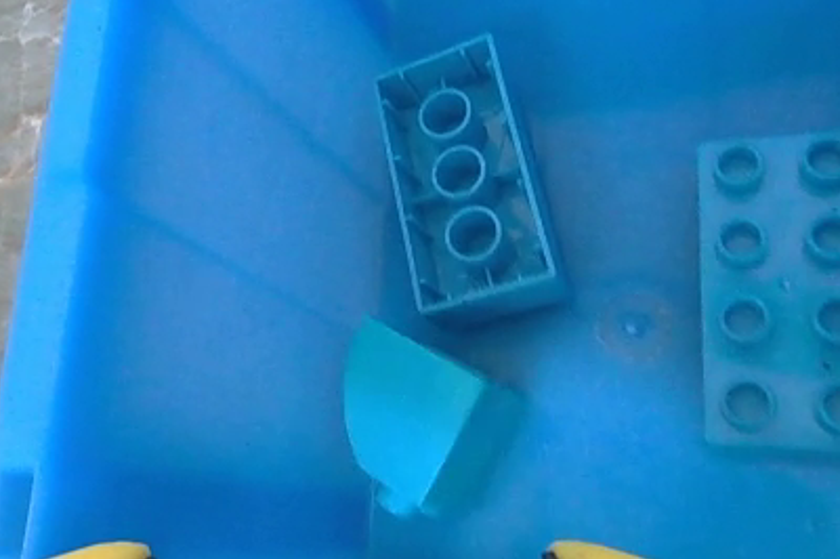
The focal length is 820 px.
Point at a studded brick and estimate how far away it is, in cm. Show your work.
Location: (794, 297)
Edges: (788, 135), (800, 450)
Size in pixels = √((800 − 788)² + (450 − 135)²) = 315 px
Actual size ≈ 6.3 cm
Distance from the camera = focal length × actual size / size in pixels = 820 × 6.3 / 315 = 16.4 cm
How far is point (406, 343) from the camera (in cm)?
17.5
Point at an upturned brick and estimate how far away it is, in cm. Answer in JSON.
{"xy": [465, 183], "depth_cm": 19.8}
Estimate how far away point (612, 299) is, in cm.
19.3
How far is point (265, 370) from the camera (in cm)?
16.0
